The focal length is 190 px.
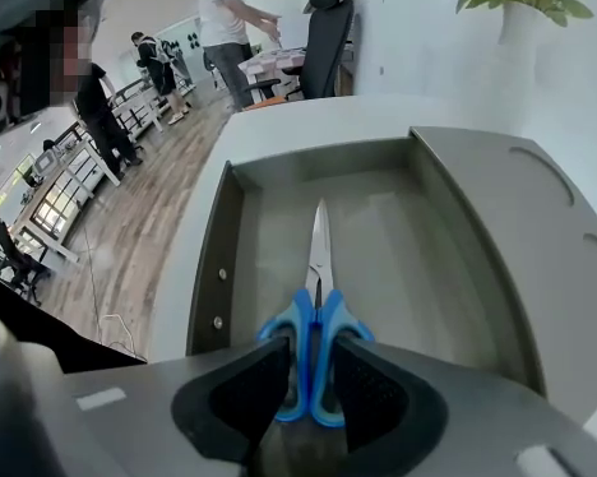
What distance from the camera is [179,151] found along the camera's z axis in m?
2.209

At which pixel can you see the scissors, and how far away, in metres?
(318, 256), 0.133 metres

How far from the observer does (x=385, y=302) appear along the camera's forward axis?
114mm

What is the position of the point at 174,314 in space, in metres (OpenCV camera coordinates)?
(-0.090, 0.053, 0.121)

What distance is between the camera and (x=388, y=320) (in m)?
0.108

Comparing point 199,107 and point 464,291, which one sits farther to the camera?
point 199,107

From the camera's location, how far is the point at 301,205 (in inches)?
6.77

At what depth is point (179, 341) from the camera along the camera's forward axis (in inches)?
4.32

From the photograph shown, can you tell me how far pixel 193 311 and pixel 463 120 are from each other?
0.437 meters

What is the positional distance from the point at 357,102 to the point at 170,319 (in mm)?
422

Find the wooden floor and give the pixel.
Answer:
[114,254]

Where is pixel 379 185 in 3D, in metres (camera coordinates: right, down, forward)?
(0.076, -0.051, 0.170)

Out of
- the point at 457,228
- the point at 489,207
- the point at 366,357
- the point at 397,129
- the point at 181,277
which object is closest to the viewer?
the point at 366,357

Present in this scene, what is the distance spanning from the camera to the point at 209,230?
12.8 centimetres

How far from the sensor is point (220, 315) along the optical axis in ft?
0.388

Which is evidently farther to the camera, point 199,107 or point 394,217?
point 199,107

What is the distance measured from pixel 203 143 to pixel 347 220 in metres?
2.627

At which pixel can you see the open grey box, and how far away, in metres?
(401, 221), 0.145 metres

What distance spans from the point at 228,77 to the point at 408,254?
155.2 centimetres

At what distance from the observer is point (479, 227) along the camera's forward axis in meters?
0.090
